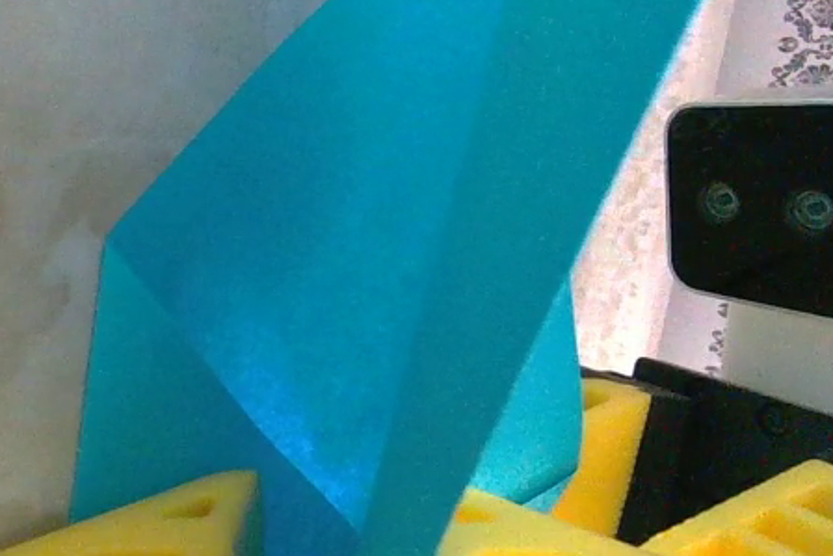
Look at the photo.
Q1. Which way and how far, on each of its three axes, should the hand travel to reach the partly teal paper sheet located at [330, 309]?
A. left: 0.0 cm, up: 2.9 cm, forward: 0.1 cm
B. left: 0.0 cm, down: 2.9 cm, forward: 0.1 cm
A1. A

